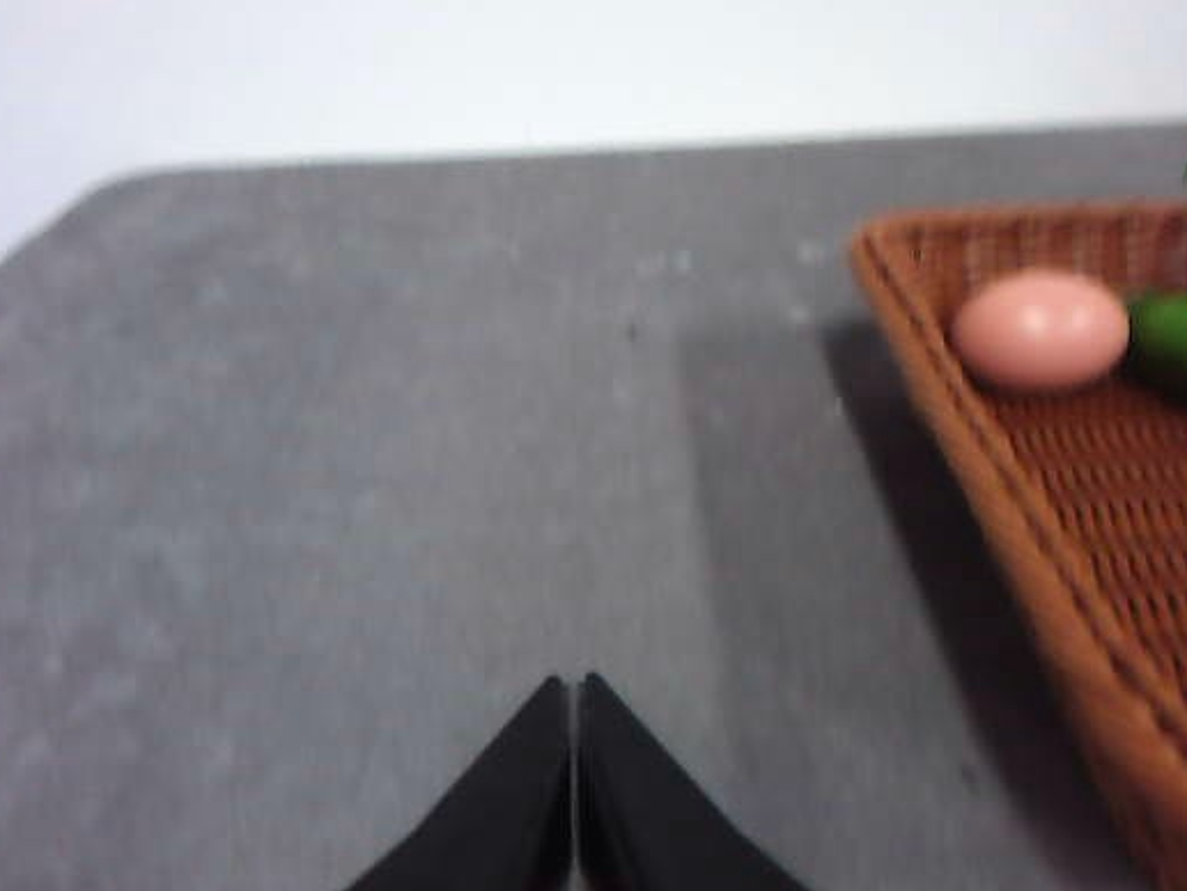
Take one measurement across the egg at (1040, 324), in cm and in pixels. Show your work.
True size ≈ 4.4 cm
Edge pixels: (1040, 269), (1040, 391)
Size in pixels = 391 − 269 = 122 px
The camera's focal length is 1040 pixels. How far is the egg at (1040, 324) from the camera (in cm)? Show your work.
Depth = focal length × true size / size in pixels = 1040 × 4.4 / 122 = 37.5 cm
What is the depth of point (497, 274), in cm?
52.8
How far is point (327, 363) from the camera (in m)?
0.452
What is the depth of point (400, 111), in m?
0.688
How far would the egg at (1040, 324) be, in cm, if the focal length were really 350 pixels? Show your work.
Depth = focal length × true size / size in pixels = 350 × 4.4 / 122 = 12.6 cm
